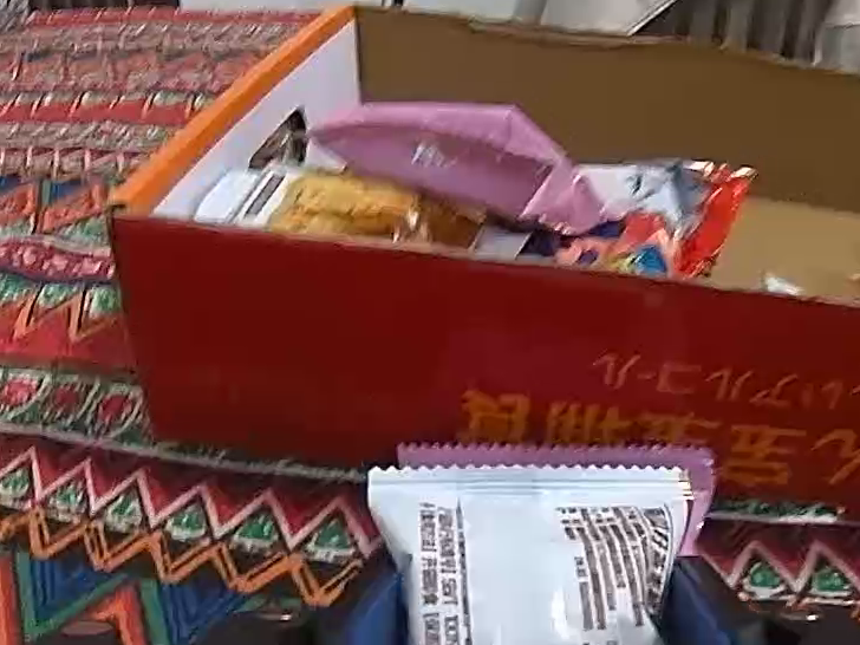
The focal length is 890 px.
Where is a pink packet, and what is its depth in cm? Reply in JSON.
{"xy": [475, 155], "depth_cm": 23.3}
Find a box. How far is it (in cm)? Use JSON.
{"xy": [337, 352], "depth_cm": 20.8}
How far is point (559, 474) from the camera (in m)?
0.16
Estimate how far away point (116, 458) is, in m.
0.22
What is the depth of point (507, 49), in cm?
38.7
